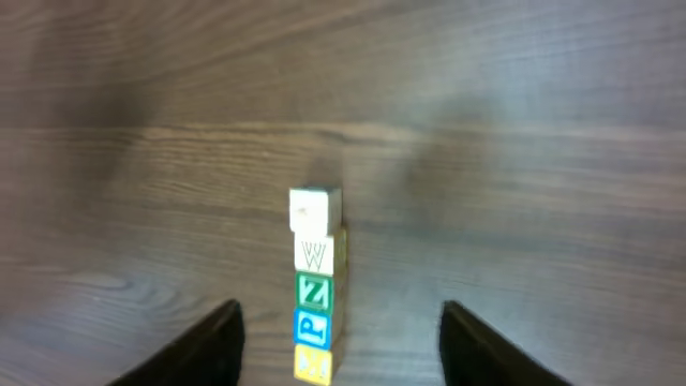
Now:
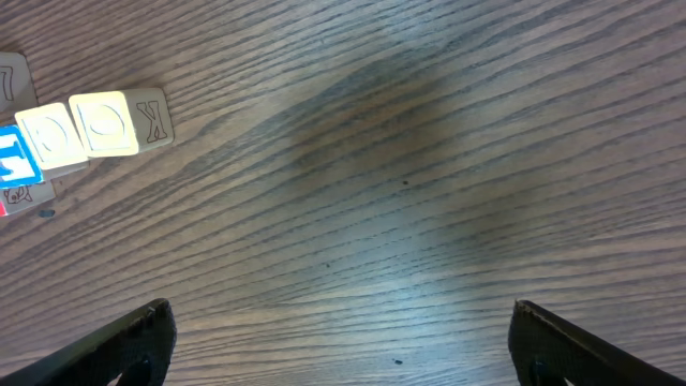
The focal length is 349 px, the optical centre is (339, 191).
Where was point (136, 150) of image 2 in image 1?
out of view
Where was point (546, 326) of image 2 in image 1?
on the gripper
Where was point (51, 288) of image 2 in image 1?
[384, 54]
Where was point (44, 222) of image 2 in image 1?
out of view
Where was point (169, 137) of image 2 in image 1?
out of view
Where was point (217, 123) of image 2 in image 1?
out of view
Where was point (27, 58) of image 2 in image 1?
out of view
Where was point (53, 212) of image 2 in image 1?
out of view
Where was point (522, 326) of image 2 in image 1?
on the gripper
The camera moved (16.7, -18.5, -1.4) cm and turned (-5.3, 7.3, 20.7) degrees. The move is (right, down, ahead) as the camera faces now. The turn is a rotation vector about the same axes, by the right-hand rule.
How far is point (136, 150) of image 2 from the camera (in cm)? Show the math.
Same point in image 1: out of view, so can't triangulate
Depth by eye: about 16.7 cm
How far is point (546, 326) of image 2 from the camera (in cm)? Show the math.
Same point in image 1: it moves with the camera, so can't triangulate
Depth by eye: about 7.8 cm
